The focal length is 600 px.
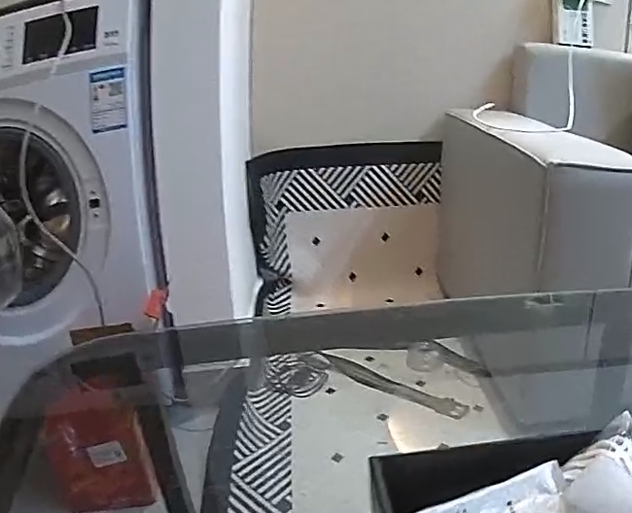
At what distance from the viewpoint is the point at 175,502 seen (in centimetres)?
32.4

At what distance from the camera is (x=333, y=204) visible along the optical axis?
1657 mm

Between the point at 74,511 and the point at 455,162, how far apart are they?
4.227ft

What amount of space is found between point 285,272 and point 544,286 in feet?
2.957

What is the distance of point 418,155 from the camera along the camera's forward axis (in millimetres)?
1621

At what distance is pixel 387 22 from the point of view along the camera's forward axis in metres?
1.517

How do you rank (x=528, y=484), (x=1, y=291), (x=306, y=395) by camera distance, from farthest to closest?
(x=1, y=291)
(x=306, y=395)
(x=528, y=484)

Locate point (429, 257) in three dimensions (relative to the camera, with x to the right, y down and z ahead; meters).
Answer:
(0.328, 0.003, 1.723)

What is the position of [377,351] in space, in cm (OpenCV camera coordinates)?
(5.4, 8.2, 51.3)

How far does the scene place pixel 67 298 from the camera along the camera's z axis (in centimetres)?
110.1

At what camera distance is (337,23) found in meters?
1.518

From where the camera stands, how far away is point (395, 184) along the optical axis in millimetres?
1646

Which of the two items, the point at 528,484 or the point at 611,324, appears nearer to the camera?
the point at 528,484

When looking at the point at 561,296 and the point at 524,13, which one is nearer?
the point at 561,296

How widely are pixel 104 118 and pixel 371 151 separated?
798 millimetres

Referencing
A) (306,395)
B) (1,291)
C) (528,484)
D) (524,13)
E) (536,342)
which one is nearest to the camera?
(528,484)

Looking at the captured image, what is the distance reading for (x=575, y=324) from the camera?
542mm

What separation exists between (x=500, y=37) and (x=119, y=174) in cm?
105.1

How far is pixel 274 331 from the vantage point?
1.752ft

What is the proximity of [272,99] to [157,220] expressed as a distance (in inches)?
23.33

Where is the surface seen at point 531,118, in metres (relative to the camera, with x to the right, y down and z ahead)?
(0.531, -0.377, 1.454)

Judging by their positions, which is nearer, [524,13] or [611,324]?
[611,324]

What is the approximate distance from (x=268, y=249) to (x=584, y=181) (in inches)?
38.71
